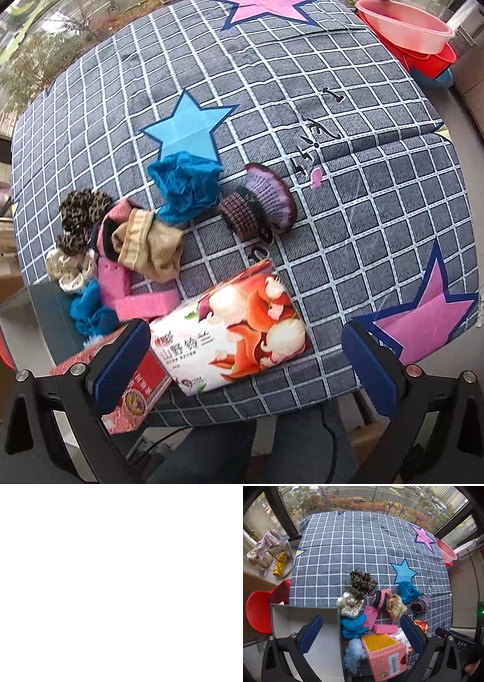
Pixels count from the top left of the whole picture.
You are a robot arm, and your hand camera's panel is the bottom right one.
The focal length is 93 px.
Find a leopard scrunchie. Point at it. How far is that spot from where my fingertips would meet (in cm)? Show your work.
Where the fingertips would meet: at (360, 612), depth ≈ 13.1 cm
Leopard scrunchie: at (362, 584), depth ≈ 26.5 cm
Ahead = object depth − fingertip depth = 26.5 − 13.1 = 13.4 cm
Right of the fingertips ≈ 0.3 cm
Down from the fingertips ≈ -4.8 cm
Distance = √(ahead² + right² + down²) = √(13.4² + 0.3² + (-4.8)²) = 14.2 cm
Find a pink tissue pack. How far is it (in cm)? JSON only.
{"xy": [386, 650], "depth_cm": 14.6}
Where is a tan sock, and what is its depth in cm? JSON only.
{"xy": [396, 606], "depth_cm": 24.8}
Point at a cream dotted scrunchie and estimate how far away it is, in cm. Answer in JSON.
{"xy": [349, 604], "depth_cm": 24.8}
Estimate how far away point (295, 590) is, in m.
0.266
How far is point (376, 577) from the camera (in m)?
0.315
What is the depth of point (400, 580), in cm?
32.6
